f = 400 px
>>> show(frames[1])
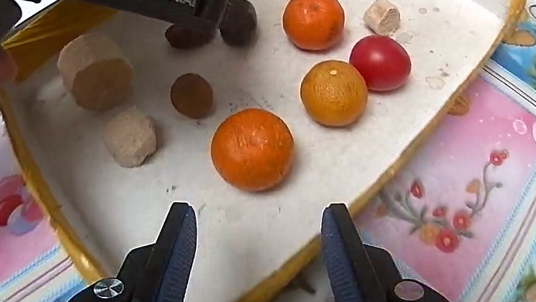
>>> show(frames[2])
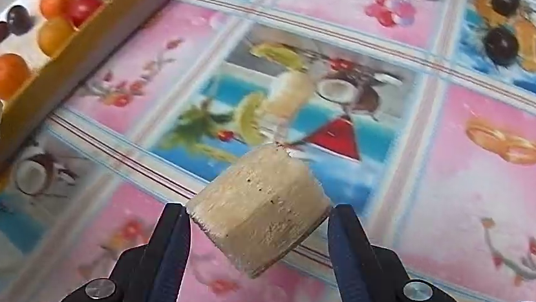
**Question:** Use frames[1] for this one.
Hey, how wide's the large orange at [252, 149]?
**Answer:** roughly 0.036 m

